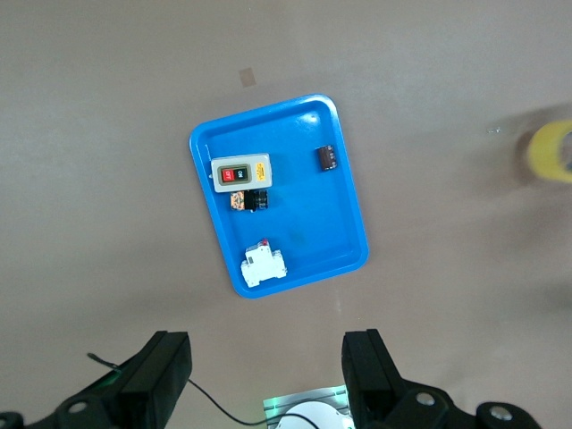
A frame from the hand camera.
If the photo were flipped horizontally, which side would the tape be on, left or right? -> left
If the image is split into two equal columns numbered 0 and 1 from the left, which holds the tape, column 0 or column 1? -> column 1
